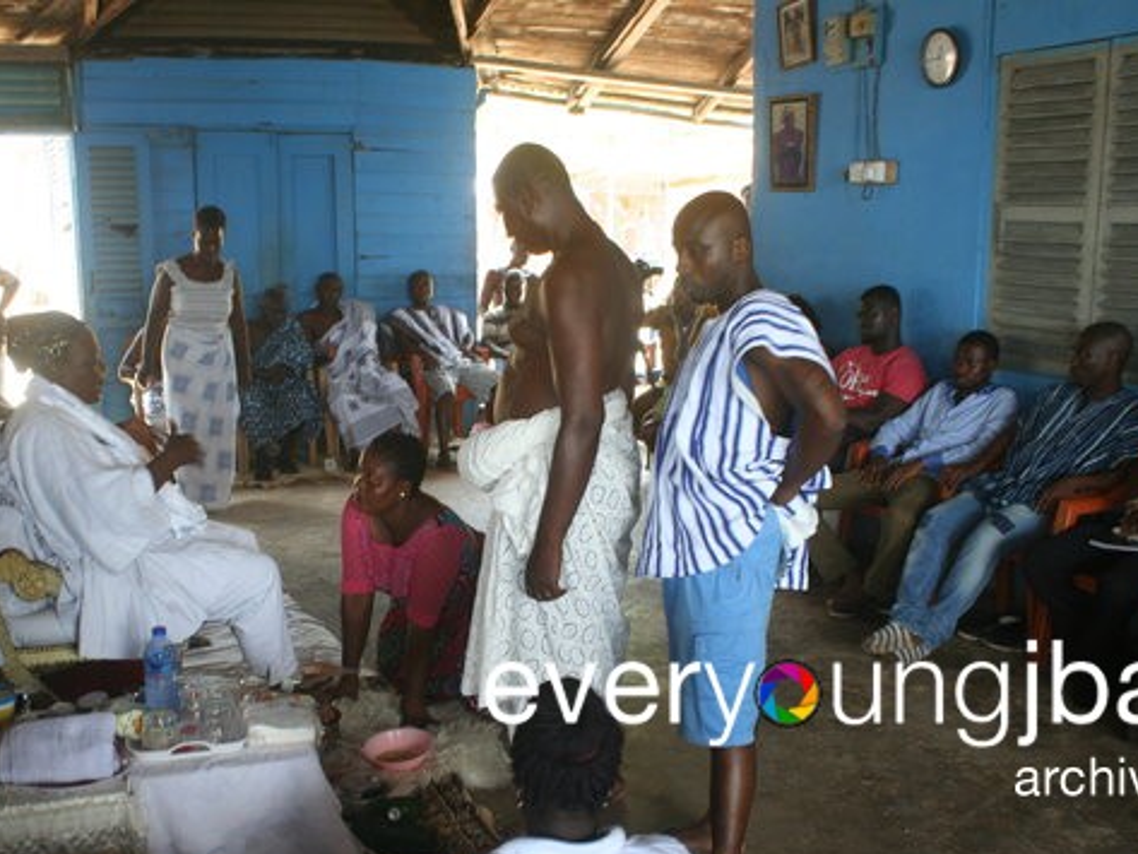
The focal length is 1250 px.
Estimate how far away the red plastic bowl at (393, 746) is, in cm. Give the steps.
Endpoints: (361, 749), (433, 749)
Physical span ≈ 19.5 cm
Span in the image = 433 - 361 = 72 px
Depth = focal length * physical span / span in the image = 1250 * 19.5 / 72 = 338.5 cm
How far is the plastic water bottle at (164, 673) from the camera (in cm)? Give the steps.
Endpoints: (162, 625), (161, 710)
Physical span ≈ 21.4 cm
Span in the image = sqrt((162 - 161)^2 + (710 - 625)^2) = 85 px
Depth = focal length * physical span / span in the image = 1250 * 21.4 / 85 = 314.7 cm
